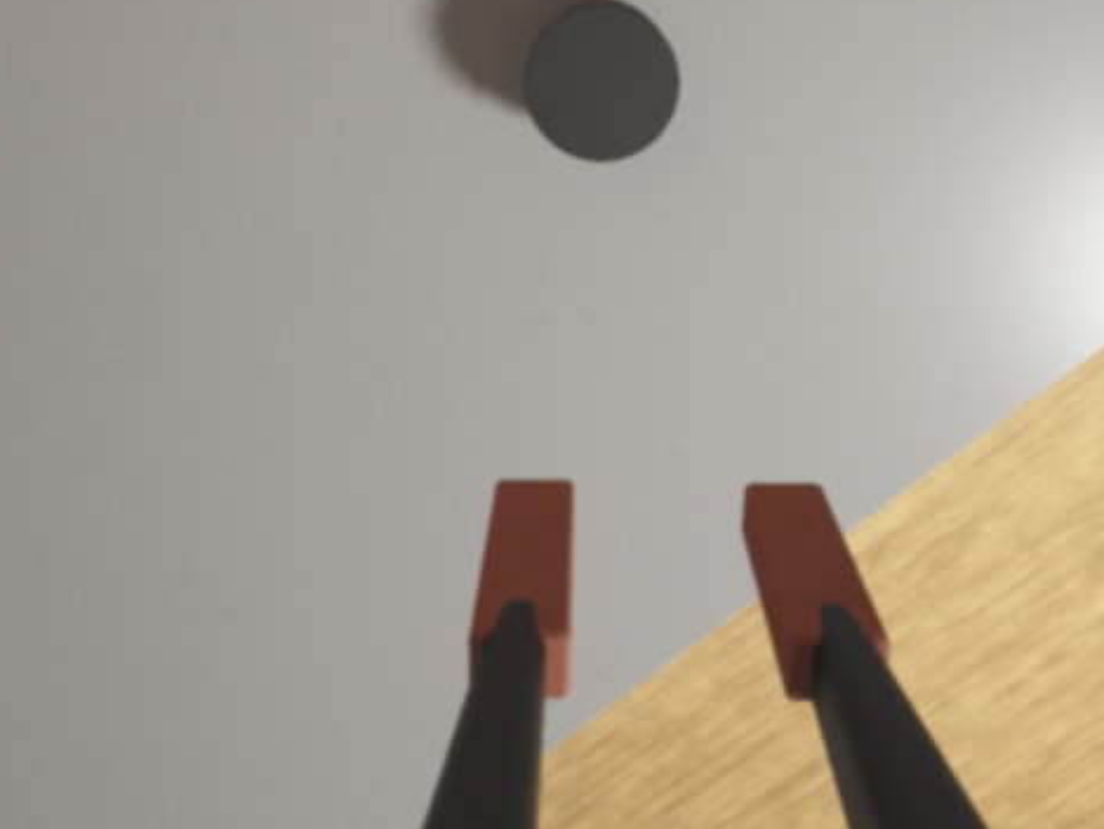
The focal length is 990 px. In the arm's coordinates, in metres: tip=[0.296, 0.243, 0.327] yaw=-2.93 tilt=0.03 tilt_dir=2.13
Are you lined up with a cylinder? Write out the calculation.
Cylinder: at (601, 81)
Where the gripper would land: (603, 111)
Error right in the picture: about -0.001 m
Error up in the picture: about 0.011 m
Picture right, in the arm's axes = (cos(yaw), sin(yaw)) = (cos(-2.93), sin(-2.93)) = (-0.978, -0.210)
Picture up, in the arm's axes = (-sin(yaw), cos(yaw)) = (0.210, -0.978)
Move = error right * picture right + error up * picture up = -0.001 * (-0.978, -0.210) + 0.011 * (0.210, -0.978) = (0.003, -0.011) m
Goal = tip + move = (0.296, 0.243) + (0.003, -0.011) = (0.299, 0.232) m
Distance to move = sqrt(0.003^2 + (-0.011)^2) = 0.011 m
Lined up (within 0.02 m)? 0.011 < 0.02, so yes
